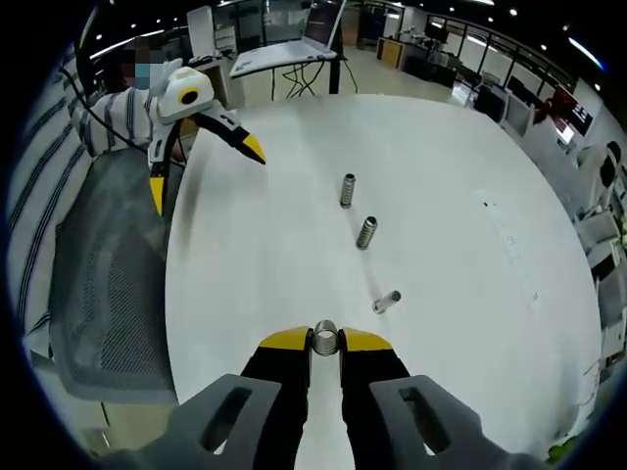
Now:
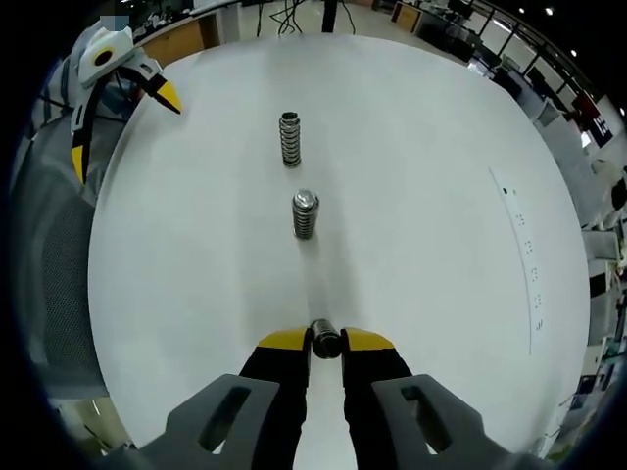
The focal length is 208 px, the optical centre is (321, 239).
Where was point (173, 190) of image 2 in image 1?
[261, 223]
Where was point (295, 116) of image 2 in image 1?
[353, 176]
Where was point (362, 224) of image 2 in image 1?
[394, 238]
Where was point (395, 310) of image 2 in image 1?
[422, 286]
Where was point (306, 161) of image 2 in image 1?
[354, 203]
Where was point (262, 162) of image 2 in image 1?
[326, 205]
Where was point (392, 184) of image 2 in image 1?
[407, 213]
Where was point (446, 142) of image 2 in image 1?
[438, 179]
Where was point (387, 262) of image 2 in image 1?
[412, 259]
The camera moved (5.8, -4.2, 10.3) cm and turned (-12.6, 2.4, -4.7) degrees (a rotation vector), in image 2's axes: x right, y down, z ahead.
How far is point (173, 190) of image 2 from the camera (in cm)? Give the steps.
Same point in image 1: (261, 223)
Lens distortion: too large to triangulate
Depth ≈ 16.7 cm
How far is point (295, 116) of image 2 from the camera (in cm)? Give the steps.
Same point in image 1: (353, 176)
Lens distortion: too large to triangulate
Depth ≈ 12.9 cm
